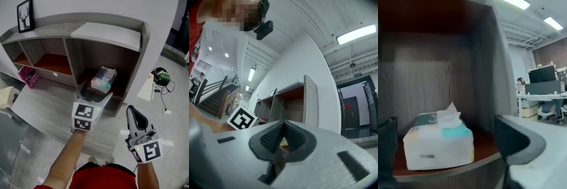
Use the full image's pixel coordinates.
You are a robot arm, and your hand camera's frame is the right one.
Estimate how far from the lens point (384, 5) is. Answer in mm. Approx. 81mm
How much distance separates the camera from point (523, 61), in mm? Approx. 4053mm
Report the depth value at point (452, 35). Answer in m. Approx. 0.255m
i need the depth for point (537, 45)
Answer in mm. Approx. 3916mm
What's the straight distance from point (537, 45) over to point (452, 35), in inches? Approx. 202.1in
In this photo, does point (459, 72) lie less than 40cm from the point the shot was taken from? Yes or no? Yes
